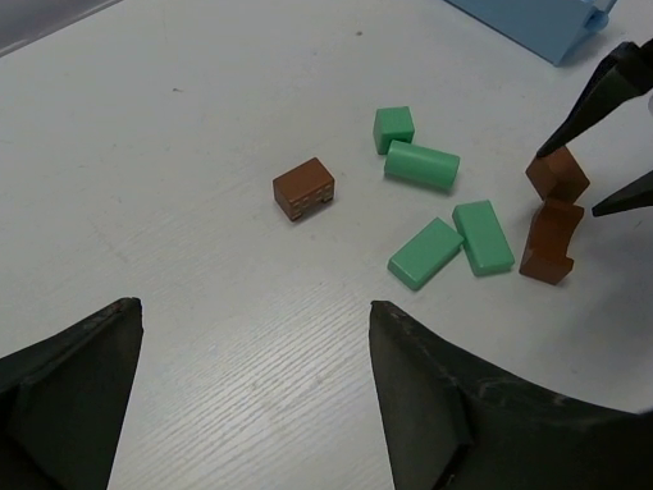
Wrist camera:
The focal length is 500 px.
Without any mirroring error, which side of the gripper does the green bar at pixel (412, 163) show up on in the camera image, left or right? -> Right
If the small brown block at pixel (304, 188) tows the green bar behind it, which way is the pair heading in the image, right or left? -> Left
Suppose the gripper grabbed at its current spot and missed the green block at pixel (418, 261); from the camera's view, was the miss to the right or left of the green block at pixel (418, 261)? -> Left
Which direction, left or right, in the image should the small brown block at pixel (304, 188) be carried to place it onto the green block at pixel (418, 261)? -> Right
